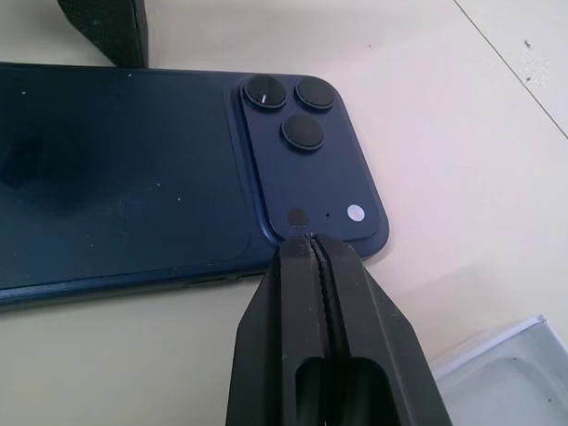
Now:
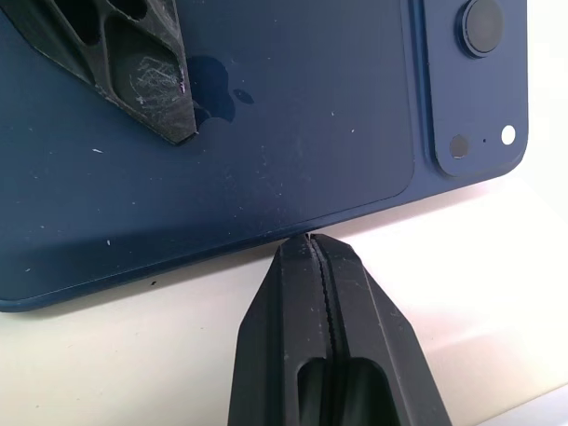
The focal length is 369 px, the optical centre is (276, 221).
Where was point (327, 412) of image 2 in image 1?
on the gripper
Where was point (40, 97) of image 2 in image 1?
out of view
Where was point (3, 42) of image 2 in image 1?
out of view
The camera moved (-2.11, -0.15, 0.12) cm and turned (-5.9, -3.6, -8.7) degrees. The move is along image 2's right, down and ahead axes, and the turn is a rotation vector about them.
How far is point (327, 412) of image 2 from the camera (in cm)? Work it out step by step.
Match in image 1: it moves with the camera, so can't triangulate
Estimated depth ≈ 6.1 cm
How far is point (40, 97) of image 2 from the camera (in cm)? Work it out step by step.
Match in image 1: out of view, so can't triangulate
Estimated depth ≈ 7.6 cm
